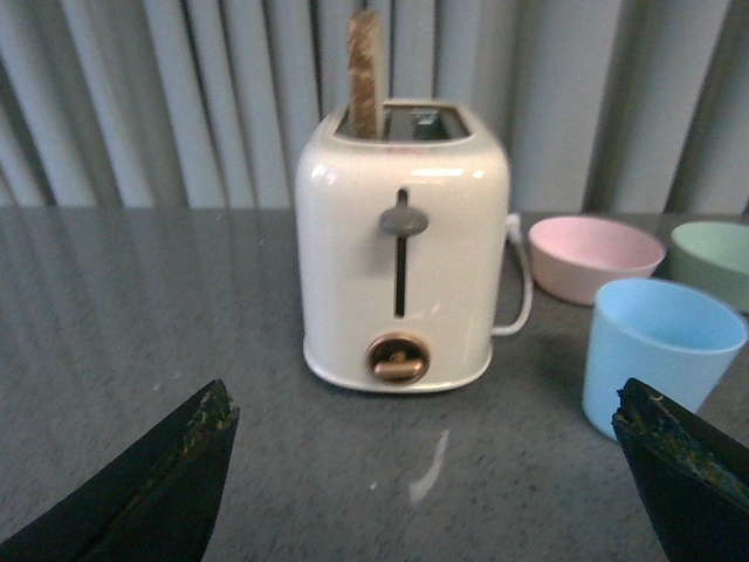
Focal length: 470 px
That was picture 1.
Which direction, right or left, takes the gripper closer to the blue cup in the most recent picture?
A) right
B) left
A
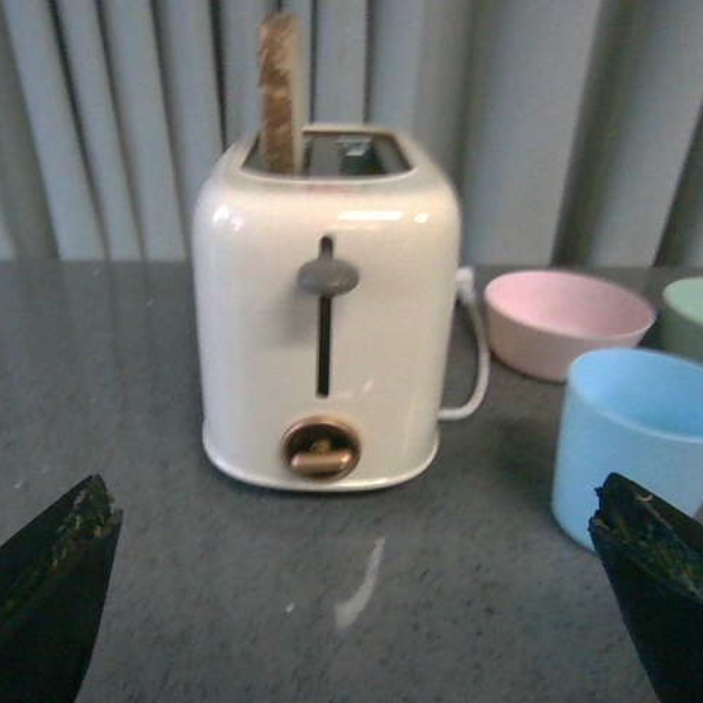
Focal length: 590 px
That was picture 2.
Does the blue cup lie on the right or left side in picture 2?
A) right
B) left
A
